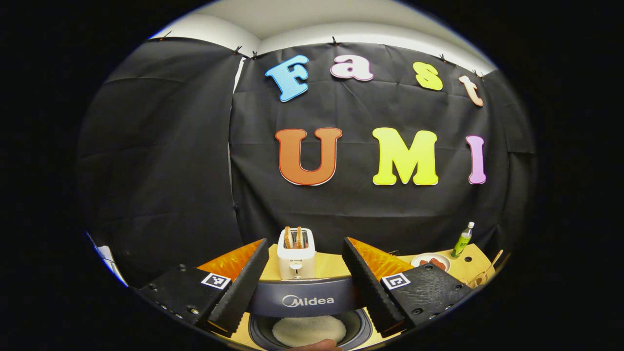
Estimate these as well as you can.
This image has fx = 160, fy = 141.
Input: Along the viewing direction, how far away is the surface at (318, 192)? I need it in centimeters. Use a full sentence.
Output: The surface at (318, 192) appears at a camera distance of 71.5 centimeters.
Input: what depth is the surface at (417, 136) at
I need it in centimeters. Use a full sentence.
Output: Looking through the camera, the surface at (417, 136) is about 59.3 centimeters away.
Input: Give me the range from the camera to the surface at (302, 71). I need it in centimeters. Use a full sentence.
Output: The distance between the lens and the surface at (302, 71) is 68.2 centimeters.
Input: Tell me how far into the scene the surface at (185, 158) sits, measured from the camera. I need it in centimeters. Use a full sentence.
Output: The estimated depth of the surface at (185, 158) from the camera is 54.3 centimeters.
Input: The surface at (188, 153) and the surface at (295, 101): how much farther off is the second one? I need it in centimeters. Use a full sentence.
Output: The surface at (295, 101) is more remote from the camera than the surface at (188, 153) by 15.9 centimeters.
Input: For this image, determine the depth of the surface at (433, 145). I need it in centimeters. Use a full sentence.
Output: From the viewpoint of this photo, the surface at (433, 145) is 57.1 centimeters away.
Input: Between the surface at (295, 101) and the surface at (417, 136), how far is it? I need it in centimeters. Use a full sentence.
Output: The direct distance between the surface at (417, 136) and the surface at (295, 101) works out to 64.3 centimeters.
